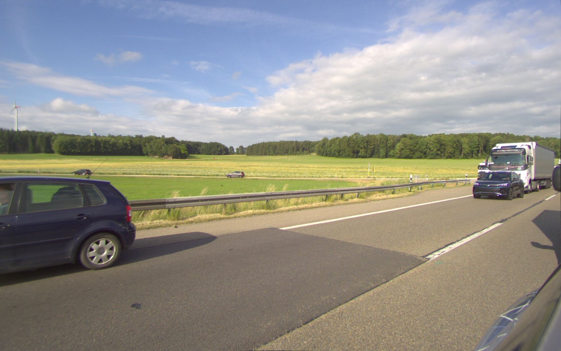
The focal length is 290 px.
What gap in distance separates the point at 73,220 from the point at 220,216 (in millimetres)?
5548

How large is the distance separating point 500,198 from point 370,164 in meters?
51.7

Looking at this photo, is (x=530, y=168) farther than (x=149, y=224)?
Yes

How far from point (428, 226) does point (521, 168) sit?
63.5 ft

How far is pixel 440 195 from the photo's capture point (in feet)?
62.6

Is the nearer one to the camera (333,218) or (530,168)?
(333,218)

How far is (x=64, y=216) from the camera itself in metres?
4.26

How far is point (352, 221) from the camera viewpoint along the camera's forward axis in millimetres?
9100

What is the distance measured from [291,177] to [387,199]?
167 ft

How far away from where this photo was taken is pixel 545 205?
13337mm

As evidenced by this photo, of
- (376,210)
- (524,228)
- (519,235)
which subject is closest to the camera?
(519,235)

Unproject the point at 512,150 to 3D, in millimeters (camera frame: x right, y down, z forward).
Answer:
(17936, -1564, 22035)

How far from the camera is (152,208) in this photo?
8501 mm

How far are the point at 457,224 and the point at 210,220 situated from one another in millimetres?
7462

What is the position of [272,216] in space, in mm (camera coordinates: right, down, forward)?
(-148, 1479, 10134)

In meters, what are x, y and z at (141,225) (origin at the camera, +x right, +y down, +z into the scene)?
(-3.73, 1.42, 7.98)

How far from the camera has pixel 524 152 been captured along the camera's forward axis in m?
21.7

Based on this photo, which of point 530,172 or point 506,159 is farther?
point 506,159

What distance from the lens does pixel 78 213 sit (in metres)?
4.35

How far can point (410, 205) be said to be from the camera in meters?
13.5

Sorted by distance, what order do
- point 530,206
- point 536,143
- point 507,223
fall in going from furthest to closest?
point 536,143, point 530,206, point 507,223

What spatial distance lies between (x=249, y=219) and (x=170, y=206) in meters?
2.49

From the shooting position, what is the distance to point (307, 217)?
994 centimetres
